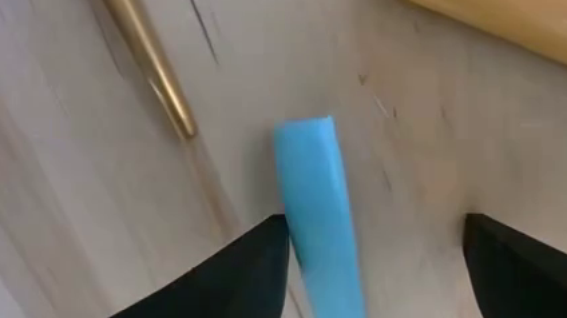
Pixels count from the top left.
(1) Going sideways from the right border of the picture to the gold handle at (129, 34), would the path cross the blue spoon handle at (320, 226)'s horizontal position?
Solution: yes
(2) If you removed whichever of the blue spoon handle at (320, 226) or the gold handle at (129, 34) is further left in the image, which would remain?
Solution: the blue spoon handle
